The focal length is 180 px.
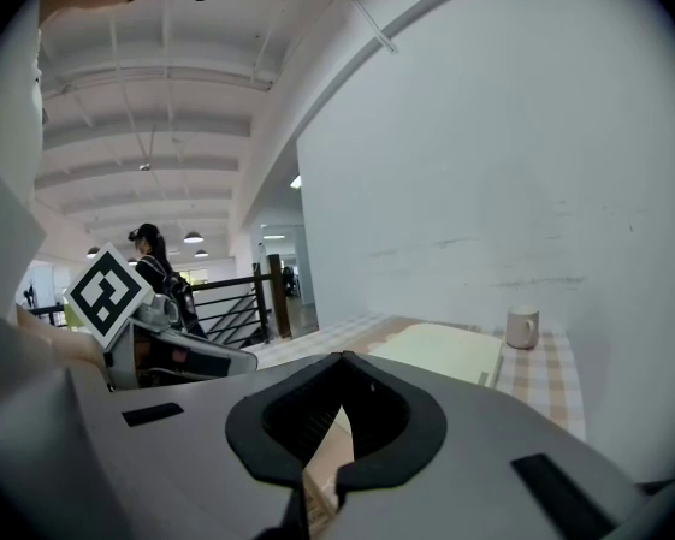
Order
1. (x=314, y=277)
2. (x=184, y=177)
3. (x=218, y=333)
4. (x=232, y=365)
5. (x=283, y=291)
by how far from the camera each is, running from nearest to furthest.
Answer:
1. (x=232, y=365)
2. (x=314, y=277)
3. (x=283, y=291)
4. (x=218, y=333)
5. (x=184, y=177)

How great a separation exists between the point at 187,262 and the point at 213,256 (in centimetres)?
82.9

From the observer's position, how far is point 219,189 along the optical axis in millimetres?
4250

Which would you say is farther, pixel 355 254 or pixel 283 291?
pixel 283 291

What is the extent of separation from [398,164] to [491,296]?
59.6 cm

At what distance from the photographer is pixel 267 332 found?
8.417 ft

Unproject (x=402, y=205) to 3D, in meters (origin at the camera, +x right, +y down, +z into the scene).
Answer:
(0.259, -0.259, 0.677)

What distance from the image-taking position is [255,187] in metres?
2.336

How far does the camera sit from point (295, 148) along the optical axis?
4.822 feet

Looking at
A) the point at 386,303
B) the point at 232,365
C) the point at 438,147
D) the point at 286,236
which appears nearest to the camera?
the point at 232,365

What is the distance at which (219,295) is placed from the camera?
291.9 centimetres

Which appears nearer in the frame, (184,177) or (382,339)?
(382,339)

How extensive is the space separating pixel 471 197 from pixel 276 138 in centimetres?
190.7

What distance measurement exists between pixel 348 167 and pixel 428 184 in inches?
19.13

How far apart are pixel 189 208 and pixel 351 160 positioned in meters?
5.685

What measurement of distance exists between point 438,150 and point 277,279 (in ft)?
7.309

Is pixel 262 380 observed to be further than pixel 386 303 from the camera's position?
No

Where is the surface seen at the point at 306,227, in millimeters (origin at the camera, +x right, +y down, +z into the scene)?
(-237, -319, 1346)

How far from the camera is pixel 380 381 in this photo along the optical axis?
0.072 meters

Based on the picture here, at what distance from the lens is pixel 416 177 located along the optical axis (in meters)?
0.607

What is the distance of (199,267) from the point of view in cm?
472.5

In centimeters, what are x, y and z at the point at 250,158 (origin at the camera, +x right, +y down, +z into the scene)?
(-146.0, -186.4, 258.7)

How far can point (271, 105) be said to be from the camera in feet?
5.626
